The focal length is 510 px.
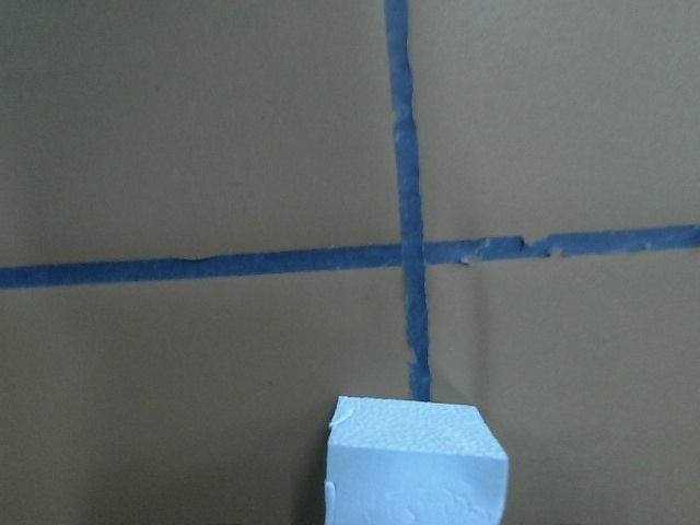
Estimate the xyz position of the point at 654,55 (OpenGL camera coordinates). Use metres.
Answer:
(0.129, 0.087, -0.214)

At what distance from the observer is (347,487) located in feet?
0.546

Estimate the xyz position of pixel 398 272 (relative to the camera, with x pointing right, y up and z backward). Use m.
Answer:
(0.021, -0.005, -0.220)

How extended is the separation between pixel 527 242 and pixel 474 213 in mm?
26

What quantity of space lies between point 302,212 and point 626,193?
13.9cm

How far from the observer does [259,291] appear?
223mm

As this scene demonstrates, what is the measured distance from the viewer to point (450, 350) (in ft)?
0.723

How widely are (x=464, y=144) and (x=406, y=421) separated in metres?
0.118

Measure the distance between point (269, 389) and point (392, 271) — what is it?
0.075 metres

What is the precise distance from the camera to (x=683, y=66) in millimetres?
214

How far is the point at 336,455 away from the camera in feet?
0.552

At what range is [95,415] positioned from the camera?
0.227 m

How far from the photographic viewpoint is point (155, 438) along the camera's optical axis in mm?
226

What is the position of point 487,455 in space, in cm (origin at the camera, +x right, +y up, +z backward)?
(4.5, -6.5, -16.8)

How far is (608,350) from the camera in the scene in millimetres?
218

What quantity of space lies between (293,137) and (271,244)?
0.048 meters

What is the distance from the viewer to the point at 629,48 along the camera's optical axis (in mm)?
214
